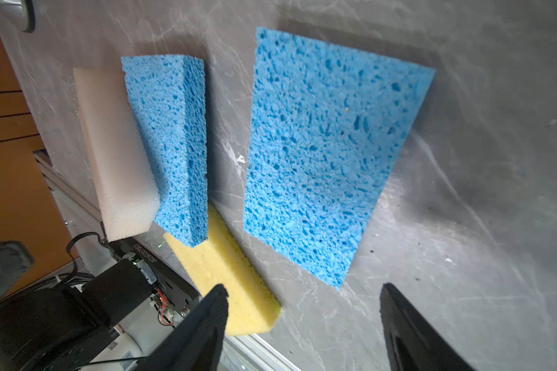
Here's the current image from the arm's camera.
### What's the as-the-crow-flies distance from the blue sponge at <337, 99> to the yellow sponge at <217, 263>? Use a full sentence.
Taking depth into account, the blue sponge at <337, 99> and the yellow sponge at <217, 263> are 6.4 inches apart.

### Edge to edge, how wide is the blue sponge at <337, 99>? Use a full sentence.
The real-world width of the blue sponge at <337, 99> is close to 2.9 inches.

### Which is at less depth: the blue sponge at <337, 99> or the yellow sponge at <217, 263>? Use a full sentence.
Comparing how far the blue sponge at <337, 99> and the yellow sponge at <217, 263> are from the camera, the nearer is the blue sponge.

